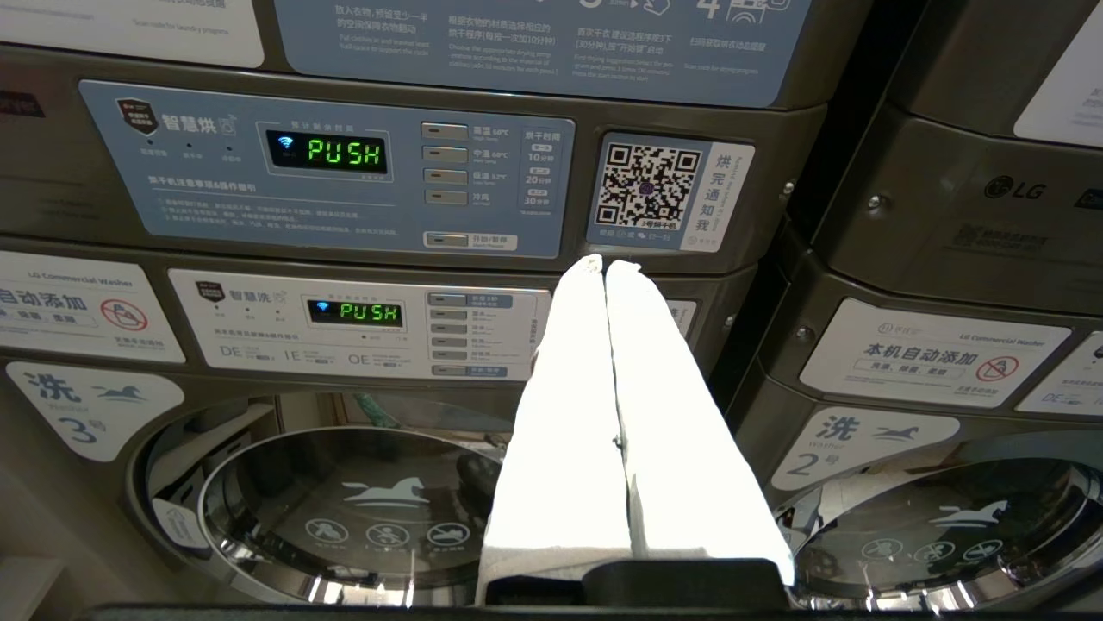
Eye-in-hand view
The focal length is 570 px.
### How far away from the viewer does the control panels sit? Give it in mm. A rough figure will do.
352 mm.

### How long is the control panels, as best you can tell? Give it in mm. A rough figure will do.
280 mm.

